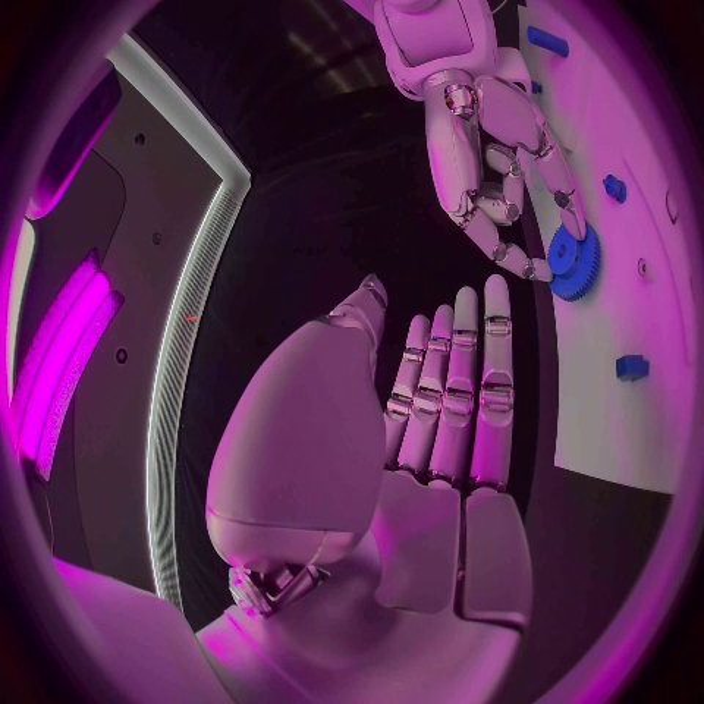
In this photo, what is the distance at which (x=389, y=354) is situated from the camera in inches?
24.84

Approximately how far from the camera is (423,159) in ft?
2.601

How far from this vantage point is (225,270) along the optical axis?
1.104 m

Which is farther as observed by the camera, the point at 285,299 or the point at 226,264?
the point at 226,264

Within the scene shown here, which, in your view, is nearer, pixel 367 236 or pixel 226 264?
pixel 367 236

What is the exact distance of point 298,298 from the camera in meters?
0.816

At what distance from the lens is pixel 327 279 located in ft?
2.589

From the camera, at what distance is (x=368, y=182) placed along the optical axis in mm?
863

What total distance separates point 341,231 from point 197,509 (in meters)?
1.341

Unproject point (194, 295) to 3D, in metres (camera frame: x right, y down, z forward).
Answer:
(-1.038, -0.297, 1.029)

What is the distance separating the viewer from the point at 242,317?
914 mm

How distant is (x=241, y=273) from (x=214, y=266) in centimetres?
35.6

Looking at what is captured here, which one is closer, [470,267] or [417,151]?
[470,267]

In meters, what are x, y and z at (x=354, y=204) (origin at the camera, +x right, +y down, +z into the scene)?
(-0.002, -0.564, 0.853)

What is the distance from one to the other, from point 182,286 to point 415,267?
1.348 metres

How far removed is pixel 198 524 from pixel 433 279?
142.5 cm

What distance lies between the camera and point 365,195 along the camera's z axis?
33.24 inches

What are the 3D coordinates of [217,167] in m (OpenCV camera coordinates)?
(-1.087, -1.178, 1.101)

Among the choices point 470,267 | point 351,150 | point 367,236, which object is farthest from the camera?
point 351,150

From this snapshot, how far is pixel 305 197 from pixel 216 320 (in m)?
0.772

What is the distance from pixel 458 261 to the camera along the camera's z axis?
0.625 metres

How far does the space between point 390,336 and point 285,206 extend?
947 mm

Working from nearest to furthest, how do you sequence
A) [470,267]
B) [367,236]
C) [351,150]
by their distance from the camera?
[470,267]
[367,236]
[351,150]
